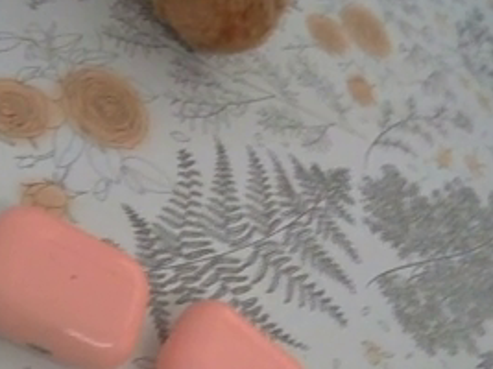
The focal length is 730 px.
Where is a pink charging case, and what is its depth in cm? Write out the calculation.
Position in the image: (48, 286)
Edge pixels: (34, 348), (84, 233)
Size in the image = sqrt((84 - 34)^2 + (348 - 233)^2) = 125 px
Real size: about 4.1 cm
Distance = focal length * real size / size in the image = 730 * 4.1 / 125 = 23.9 cm
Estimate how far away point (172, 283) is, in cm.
28.1
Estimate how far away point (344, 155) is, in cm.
37.7
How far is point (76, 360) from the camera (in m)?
0.231
